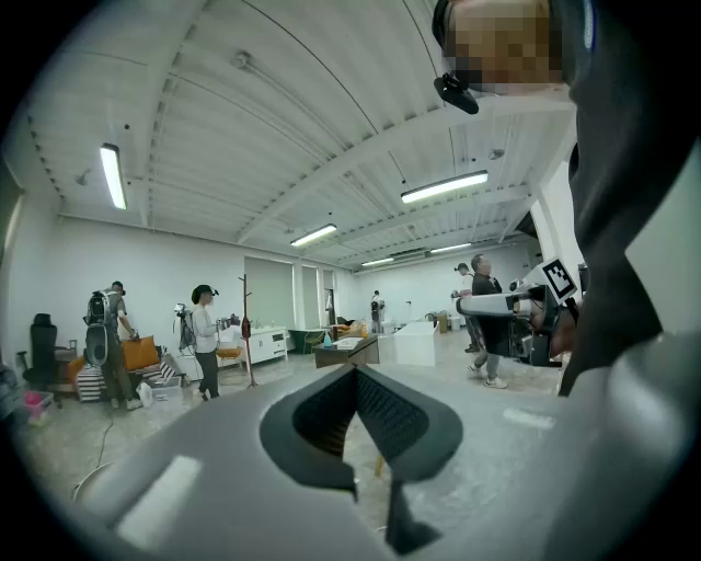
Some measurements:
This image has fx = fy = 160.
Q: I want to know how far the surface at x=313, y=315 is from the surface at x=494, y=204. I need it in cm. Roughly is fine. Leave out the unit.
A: 564
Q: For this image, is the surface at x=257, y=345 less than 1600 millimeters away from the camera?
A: no
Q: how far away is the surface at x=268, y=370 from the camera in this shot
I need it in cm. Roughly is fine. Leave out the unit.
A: 278
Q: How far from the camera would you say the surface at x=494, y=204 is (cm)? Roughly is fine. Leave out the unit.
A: 260
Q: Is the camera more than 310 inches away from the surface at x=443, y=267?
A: no
